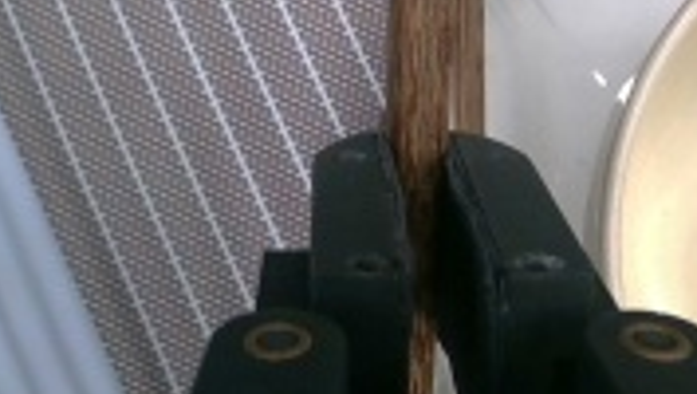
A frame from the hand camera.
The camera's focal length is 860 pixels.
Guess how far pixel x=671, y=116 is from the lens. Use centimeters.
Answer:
About 18.1 centimeters from the camera.
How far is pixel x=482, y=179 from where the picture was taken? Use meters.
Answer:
It's 0.092 meters away.
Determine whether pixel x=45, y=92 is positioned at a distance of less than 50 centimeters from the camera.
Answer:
Yep
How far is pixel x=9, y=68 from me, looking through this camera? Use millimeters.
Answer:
I'd say 216 millimeters.
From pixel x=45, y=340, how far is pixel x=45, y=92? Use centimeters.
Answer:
That's roughly 6.2 centimeters.
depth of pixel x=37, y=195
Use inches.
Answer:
I'd estimate 8.5 inches.
